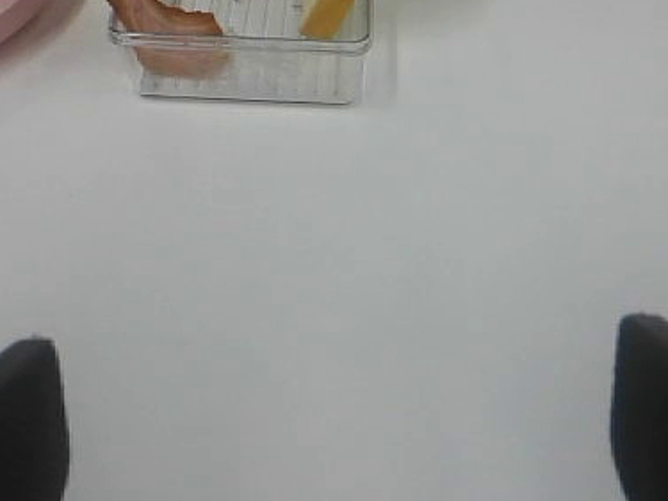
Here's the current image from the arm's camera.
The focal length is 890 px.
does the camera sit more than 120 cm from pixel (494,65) No.
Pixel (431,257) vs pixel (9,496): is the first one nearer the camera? No.
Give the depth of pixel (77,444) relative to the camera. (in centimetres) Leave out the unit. 36.6
